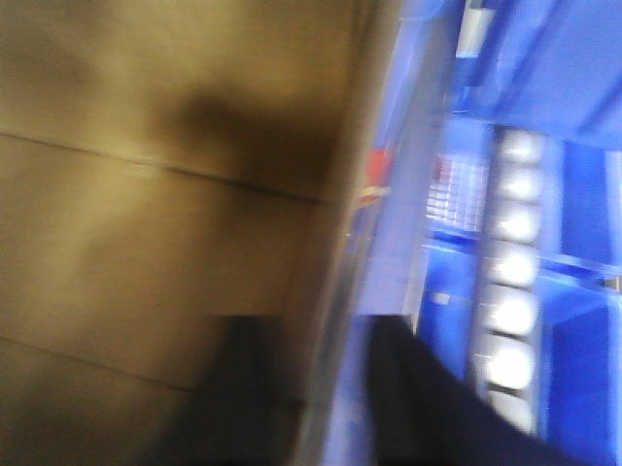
I'm trying to tell which is farther from the camera, the point at column 181, row 36 or the point at column 206, row 270.
(1) the point at column 181, row 36
(2) the point at column 206, row 270
(2)
I'm trying to tell which is farther from the camera, the point at column 394, row 428 or the point at column 515, row 165.
(1) the point at column 515, row 165
(2) the point at column 394, row 428
(1)
I'm trying to tell which is farther from the camera, the point at column 592, row 66 or the point at column 350, row 212.
(1) the point at column 592, row 66
(2) the point at column 350, row 212
(1)
Estimate the distance between the camera and the point at column 415, row 341.
(1) 10 inches
(2) 4 inches
(3) 6 inches
(2)
